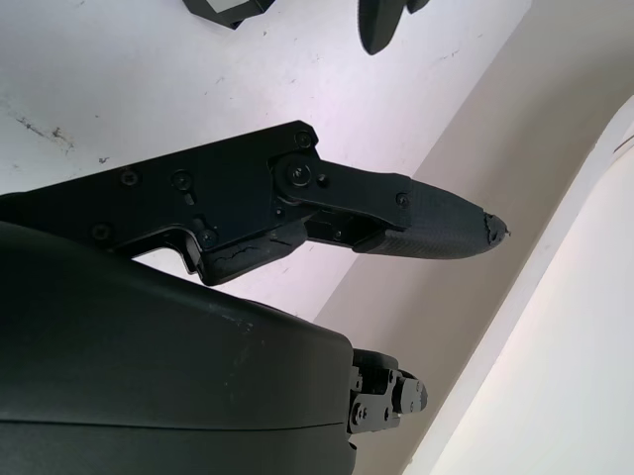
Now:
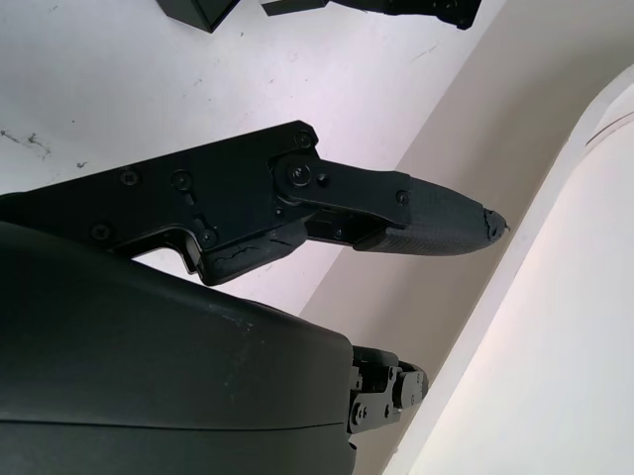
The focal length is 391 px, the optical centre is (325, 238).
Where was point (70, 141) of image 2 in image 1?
[93, 136]
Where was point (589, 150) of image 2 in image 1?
[617, 158]
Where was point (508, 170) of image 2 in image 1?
[531, 177]
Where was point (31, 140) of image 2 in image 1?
[55, 134]
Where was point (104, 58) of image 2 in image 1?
[128, 54]
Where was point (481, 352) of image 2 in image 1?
[500, 363]
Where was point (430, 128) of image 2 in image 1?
[451, 133]
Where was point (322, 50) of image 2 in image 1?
[344, 52]
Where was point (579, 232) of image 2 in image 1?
[604, 242]
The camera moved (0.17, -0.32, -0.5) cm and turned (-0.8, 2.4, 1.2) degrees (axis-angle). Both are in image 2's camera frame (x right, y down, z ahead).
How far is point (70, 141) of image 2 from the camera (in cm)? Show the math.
Same point in image 1: (93, 136)
Lens distortion: small
With the camera's turn undone = (93, 136) rotated by (0.8, -2.4, -1.2) degrees = (67, 133)
Shift in y = 133 - 141 = -8 px, too small to triangulate
Depth by eye: about 21.6 cm
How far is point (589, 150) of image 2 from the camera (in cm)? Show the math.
Same point in image 1: (617, 158)
Lens distortion: small
With the camera's turn undone = (617, 158) rotated by (0.8, -2.4, -1.2) degrees = (591, 149)
Shift in x = 591 - 589 = 2 px, too small to triangulate
Depth by eye: about 100.3 cm
